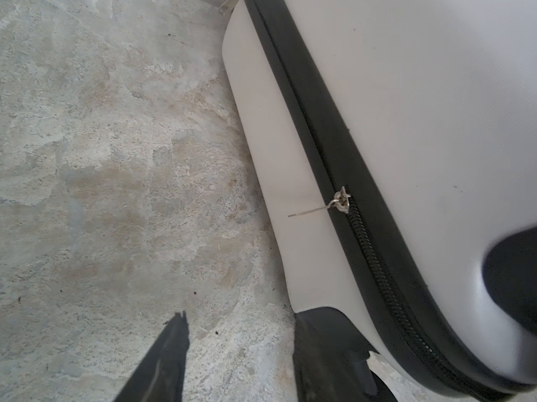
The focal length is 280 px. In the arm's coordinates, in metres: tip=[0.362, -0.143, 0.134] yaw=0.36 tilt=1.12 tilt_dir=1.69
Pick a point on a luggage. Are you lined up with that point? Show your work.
Luggage: pixel (427, 91)
Going straight down, the gripper lands at: (153, 354)
Offset right in the image ≈ 0.071 m
Offset up in the image ≈ 0.089 m
Image right, in the arm's axes = (cos(yaw), sin(yaw)) = (cos(0.36), sin(0.36)) = (0.936, 0.352)
Image up, in the arm's axes = (-sin(yaw), cos(yaw)) = (-0.352, 0.936)
Move = offset right × image right + offset up × image up = 0.071 × (0.936, 0.352) + 0.089 × (-0.352, 0.936) = (0.035, 0.108) m
Target = tip + move = (0.362, -0.143) + (0.035, 0.108) = (0.397, -0.035) m
Distance to move = √(0.035² + 0.108²) = 0.114 m
Lined up (within 0.02 m)? 0.114 ≥ 0.02, so no
